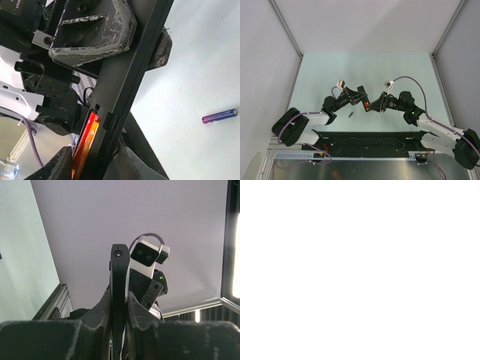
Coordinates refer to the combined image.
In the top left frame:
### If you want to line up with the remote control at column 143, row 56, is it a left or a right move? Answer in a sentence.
The answer is right.

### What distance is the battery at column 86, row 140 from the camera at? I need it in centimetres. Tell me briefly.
Estimated at 14.0 cm.

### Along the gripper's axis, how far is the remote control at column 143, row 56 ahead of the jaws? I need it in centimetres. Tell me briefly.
1.6 cm in the pointing direction.

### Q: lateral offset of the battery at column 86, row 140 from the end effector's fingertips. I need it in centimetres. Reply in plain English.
For the battery at column 86, row 140: 0.5 cm to the left.

